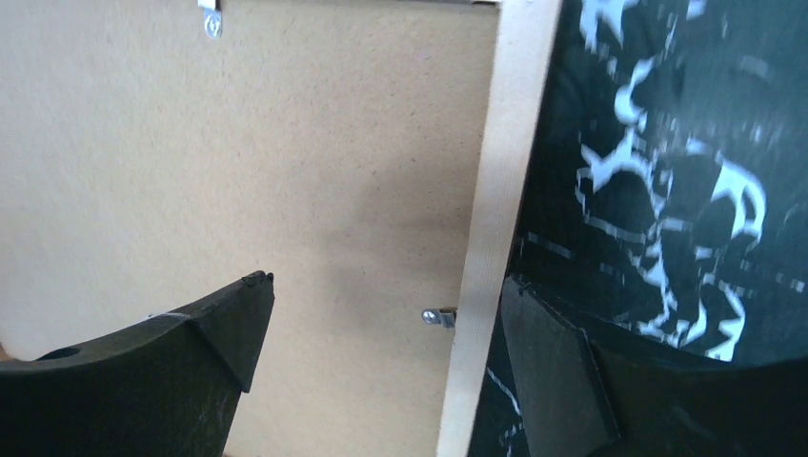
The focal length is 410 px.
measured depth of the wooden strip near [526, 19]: 5 in
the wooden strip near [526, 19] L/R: right
